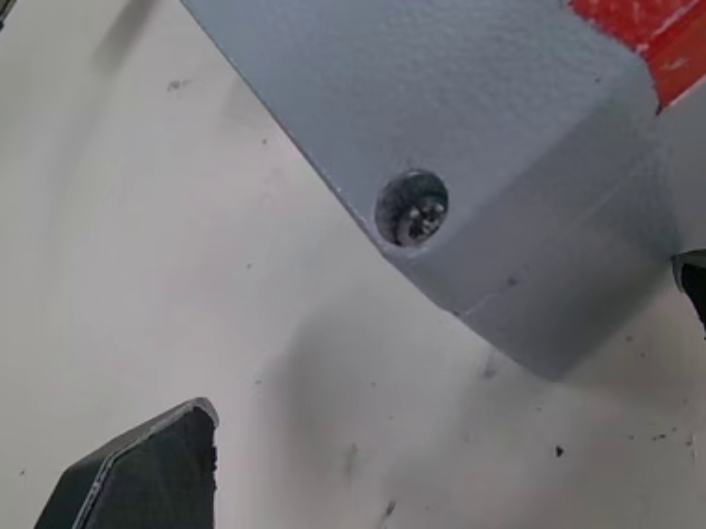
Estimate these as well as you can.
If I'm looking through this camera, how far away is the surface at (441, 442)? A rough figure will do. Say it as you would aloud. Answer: eleven centimetres
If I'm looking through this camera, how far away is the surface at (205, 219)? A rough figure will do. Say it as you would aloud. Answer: fifteen centimetres
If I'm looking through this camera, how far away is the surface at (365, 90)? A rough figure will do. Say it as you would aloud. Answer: nine centimetres
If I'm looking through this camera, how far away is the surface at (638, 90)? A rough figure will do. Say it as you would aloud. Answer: seven centimetres
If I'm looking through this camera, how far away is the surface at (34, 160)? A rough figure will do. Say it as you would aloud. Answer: seventeen centimetres
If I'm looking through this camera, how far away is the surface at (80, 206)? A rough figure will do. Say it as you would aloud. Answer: sixteen centimetres
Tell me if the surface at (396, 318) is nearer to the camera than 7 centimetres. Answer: no
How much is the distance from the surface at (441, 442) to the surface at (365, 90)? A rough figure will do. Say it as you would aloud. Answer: six centimetres
